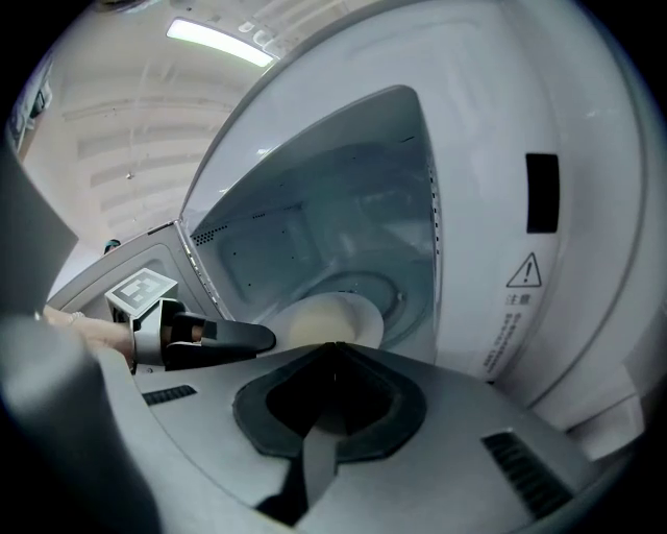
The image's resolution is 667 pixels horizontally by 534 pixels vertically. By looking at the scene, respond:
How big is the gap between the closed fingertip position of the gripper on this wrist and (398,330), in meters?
0.099

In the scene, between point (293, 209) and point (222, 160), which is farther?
point (293, 209)

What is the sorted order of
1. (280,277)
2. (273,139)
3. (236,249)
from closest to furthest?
(273,139)
(236,249)
(280,277)

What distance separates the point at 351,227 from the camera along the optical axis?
0.355 m

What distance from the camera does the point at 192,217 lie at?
139 mm

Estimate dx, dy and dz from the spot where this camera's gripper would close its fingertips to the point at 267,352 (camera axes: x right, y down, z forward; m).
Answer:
(-0.068, 0.041, 0.045)

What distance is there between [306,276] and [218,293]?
0.195 meters

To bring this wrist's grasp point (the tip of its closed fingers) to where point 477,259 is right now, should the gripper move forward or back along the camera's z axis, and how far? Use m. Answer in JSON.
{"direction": "back", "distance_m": 0.068}

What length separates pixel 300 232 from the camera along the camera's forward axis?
0.374 meters

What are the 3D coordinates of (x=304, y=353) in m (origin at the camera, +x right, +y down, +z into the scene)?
(-0.019, 0.053, 0.087)

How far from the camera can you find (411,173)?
0.228 m

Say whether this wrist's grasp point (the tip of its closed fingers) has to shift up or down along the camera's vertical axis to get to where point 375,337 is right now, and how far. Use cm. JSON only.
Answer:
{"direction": "down", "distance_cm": 2.2}

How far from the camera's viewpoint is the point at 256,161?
6.2 centimetres

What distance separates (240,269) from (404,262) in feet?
0.993

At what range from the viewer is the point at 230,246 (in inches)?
9.14

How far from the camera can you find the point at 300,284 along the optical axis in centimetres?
34.7

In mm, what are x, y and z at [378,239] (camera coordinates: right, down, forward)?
(94, -58, 337)

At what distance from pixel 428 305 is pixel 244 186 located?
0.223 metres

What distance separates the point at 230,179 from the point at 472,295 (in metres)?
0.131

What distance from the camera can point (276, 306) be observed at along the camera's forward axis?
293 mm

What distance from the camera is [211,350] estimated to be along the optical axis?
0.112 meters

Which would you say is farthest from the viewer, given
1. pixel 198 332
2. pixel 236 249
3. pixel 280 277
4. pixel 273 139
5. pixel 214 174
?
pixel 280 277

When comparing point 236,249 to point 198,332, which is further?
point 236,249

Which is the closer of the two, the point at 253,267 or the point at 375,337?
the point at 375,337

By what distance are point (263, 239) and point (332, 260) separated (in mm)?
177

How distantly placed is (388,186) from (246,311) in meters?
0.342

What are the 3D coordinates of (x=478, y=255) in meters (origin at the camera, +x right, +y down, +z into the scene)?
(0.043, -0.003, 0.038)
